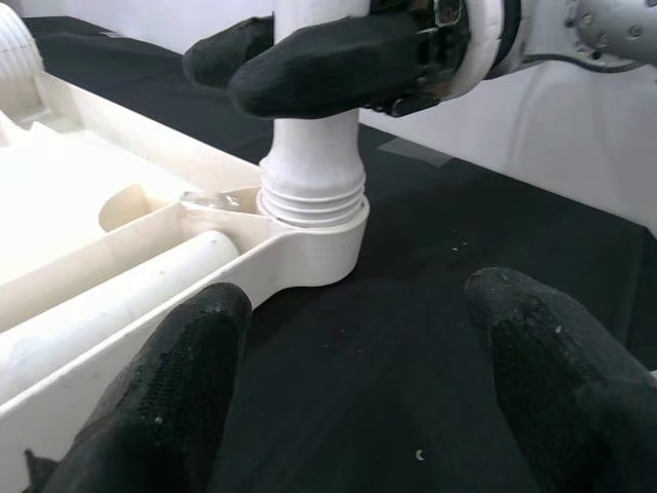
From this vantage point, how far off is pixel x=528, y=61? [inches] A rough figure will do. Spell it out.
eight inches
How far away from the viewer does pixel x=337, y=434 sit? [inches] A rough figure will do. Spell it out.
seven inches
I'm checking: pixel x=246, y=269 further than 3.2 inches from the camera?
yes
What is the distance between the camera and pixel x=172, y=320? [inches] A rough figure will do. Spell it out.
three inches
